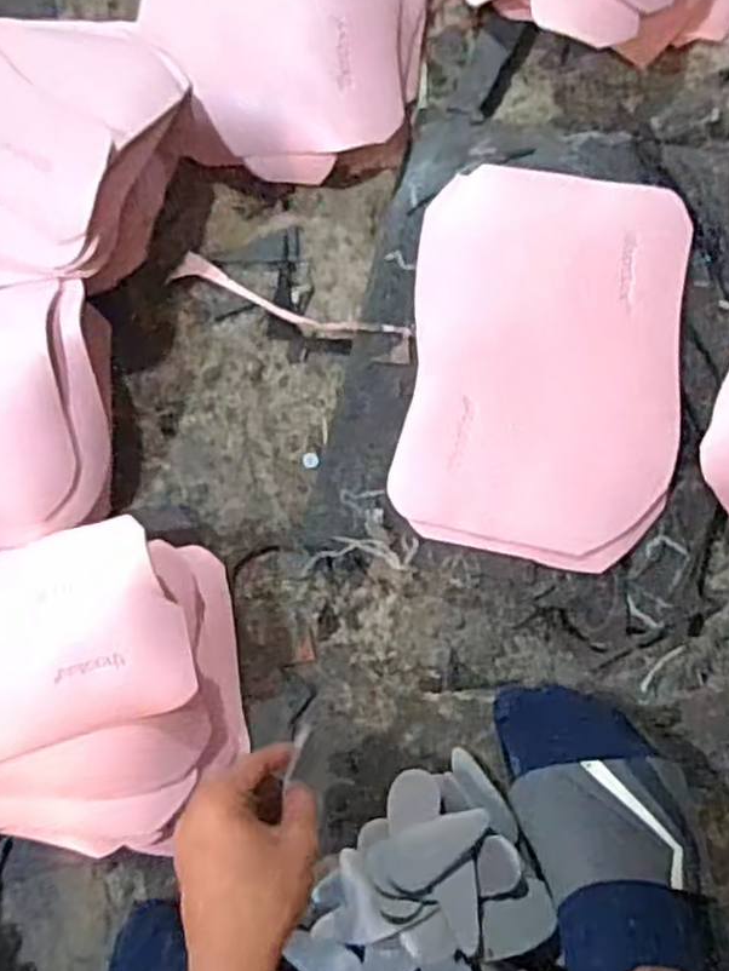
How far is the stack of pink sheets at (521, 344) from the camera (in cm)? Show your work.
Edges: (572, 175), (521, 559)
Physical size ~ 26.8 cm
Size in pixels = sqrt((572 - 521)**2 + (559 - 175)**2) = 387 px
Focal length ~ 810 px
Distance from the camera = focal length * physical size / size in pixels = 810 * 26.8 / 387 = 56.1 cm
